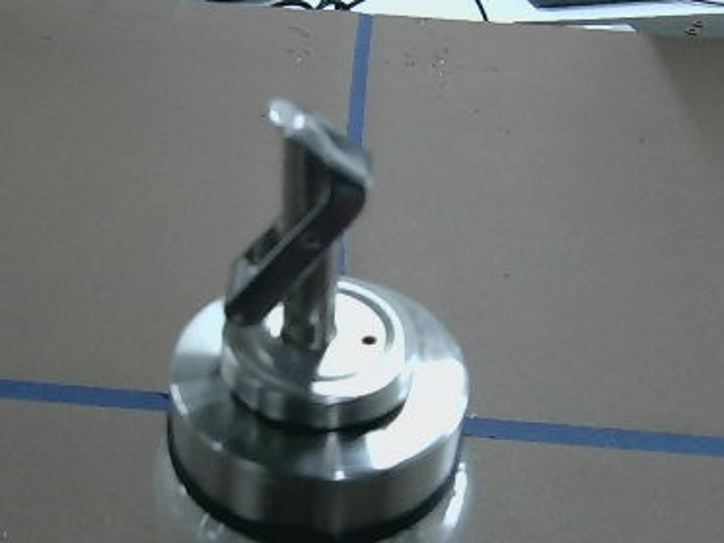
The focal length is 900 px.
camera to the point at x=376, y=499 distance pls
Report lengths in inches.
5.5 in
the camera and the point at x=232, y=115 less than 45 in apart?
yes
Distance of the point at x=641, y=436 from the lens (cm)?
36.9 cm
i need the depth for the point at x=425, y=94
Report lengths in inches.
23.1 in
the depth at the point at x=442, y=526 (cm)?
15.5 cm
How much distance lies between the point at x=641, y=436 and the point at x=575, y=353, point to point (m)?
0.051 m
